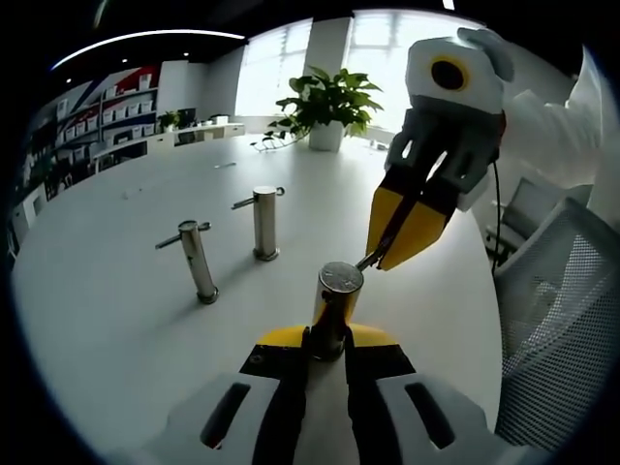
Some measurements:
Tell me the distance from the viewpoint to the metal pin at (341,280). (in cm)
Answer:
Approx. 8.4 cm
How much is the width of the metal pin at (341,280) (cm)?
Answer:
Approx. 1.7 cm
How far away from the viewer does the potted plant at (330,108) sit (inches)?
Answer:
Approx. 24.0 in
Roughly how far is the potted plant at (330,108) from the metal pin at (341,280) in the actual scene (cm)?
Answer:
Approx. 69.7 cm
